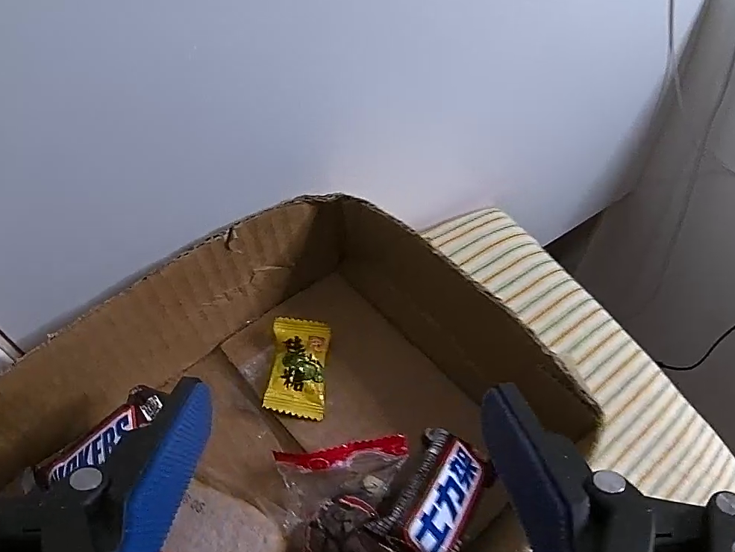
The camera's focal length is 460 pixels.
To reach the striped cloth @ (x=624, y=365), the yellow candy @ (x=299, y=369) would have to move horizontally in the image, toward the right.
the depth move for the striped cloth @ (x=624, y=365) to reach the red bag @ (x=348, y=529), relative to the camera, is closer
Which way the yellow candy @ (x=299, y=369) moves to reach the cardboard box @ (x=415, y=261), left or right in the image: right.
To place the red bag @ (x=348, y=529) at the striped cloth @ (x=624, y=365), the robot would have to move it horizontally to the right in the image.
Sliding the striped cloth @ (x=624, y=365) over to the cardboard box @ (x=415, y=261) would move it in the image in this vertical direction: up.
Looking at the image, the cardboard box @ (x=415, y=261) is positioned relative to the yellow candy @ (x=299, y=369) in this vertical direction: up.
